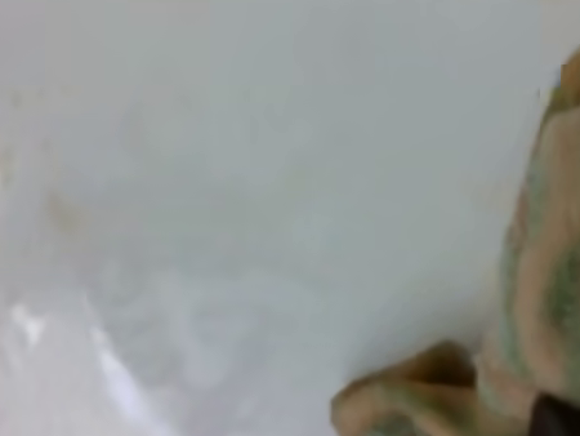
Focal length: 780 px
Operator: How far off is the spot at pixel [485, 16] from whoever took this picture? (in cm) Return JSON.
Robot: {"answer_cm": 18.2}
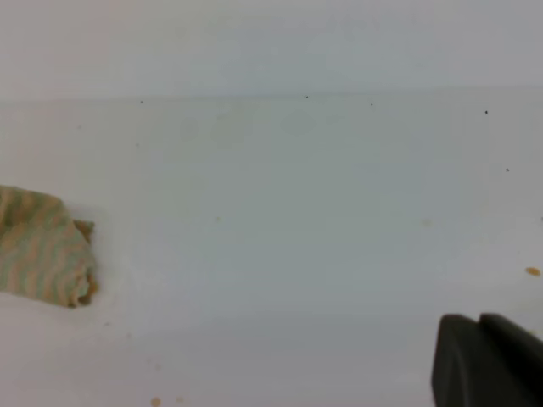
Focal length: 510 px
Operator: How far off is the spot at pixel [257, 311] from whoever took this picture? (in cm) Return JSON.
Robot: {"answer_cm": 33.5}
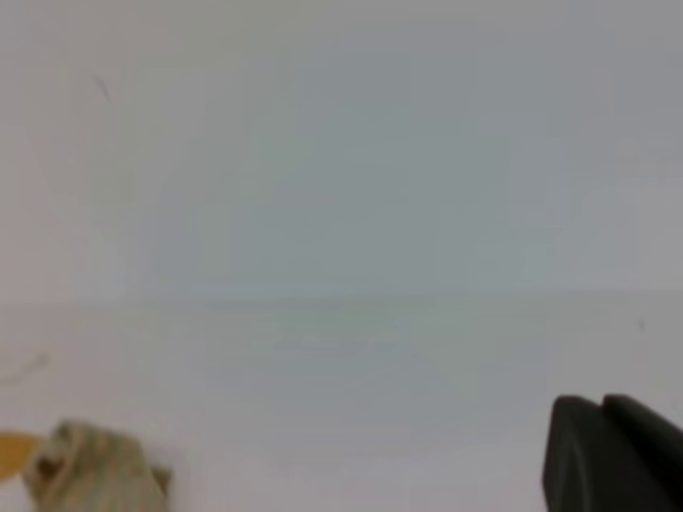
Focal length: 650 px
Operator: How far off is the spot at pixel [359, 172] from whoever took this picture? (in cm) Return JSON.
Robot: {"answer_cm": 59.6}
